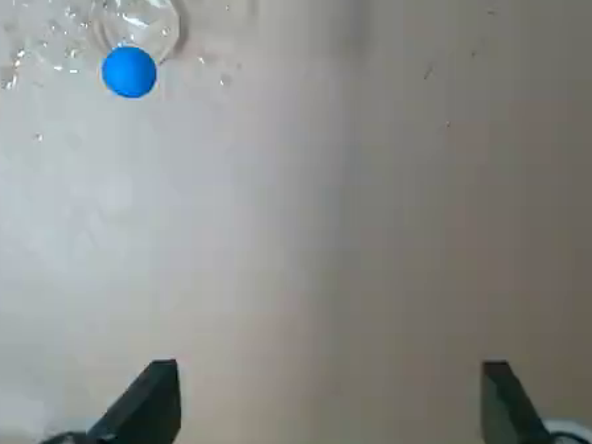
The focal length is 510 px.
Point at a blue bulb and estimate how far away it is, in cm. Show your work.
Pixel: (130, 73)
Endpoints: (129, 46), (129, 97)
Span in pixels = 97 - 46 = 51 px
True span ≈ 3.3 cm
Depth = focal length · true span / span in pixels = 510 · 3.3 / 51 = 33.0 cm
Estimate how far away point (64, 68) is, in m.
0.54
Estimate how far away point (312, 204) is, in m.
0.56
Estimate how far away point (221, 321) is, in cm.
59.3
